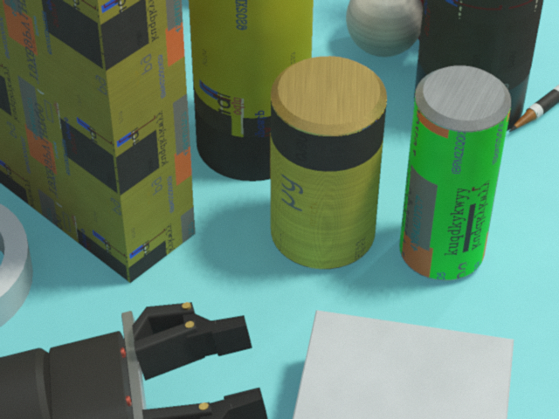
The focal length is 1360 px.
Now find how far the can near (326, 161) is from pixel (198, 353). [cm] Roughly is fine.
14
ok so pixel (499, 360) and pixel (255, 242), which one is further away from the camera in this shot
pixel (255, 242)
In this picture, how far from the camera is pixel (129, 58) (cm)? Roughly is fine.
72
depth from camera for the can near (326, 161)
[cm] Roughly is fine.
77
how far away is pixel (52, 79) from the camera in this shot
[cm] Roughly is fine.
75
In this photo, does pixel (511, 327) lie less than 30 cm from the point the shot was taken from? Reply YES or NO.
NO
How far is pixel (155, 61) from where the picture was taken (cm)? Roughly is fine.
73
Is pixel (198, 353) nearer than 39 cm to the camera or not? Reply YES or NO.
NO
